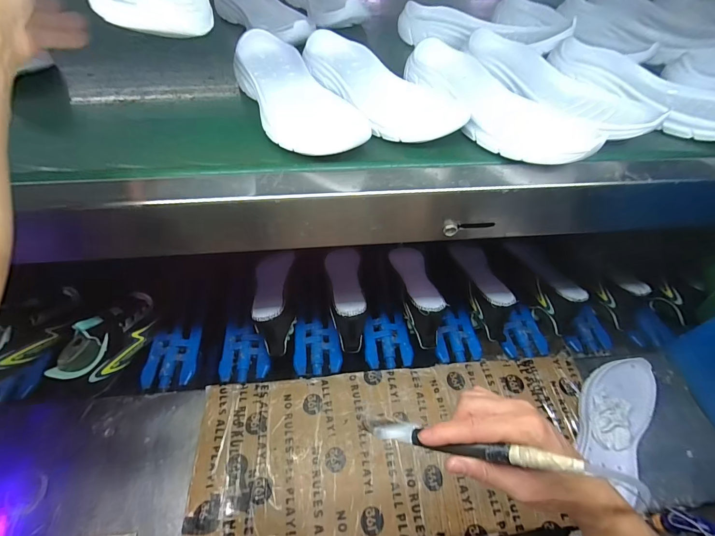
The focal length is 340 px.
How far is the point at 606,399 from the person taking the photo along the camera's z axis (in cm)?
58.3

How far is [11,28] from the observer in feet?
0.87

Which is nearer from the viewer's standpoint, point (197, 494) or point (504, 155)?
point (504, 155)

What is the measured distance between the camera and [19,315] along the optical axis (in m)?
0.61

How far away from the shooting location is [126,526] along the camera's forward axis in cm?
47.7

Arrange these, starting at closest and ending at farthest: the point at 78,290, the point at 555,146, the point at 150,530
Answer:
the point at 555,146
the point at 150,530
the point at 78,290

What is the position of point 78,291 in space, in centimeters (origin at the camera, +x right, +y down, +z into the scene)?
(-57.5, 4.8, 70.8)

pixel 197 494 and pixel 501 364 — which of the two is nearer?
pixel 197 494

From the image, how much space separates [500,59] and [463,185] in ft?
0.85

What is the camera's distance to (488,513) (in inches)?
19.74

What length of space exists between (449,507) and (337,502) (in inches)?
6.42

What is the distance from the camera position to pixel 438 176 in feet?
1.18

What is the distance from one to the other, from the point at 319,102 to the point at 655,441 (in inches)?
29.69

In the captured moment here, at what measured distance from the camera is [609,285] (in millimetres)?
724

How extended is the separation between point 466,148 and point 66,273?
0.78 m

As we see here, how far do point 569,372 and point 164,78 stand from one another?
840mm

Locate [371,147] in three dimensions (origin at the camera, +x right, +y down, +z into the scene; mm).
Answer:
(16, -139, 396)

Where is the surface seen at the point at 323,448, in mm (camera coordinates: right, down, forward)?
(-54, 285, 541)

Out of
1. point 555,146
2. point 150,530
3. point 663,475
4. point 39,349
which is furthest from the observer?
point 39,349

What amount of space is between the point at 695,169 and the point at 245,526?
0.72 meters

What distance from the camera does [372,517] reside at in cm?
49.1

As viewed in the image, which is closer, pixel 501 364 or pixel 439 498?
pixel 439 498

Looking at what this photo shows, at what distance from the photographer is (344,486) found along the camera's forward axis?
1.679 ft
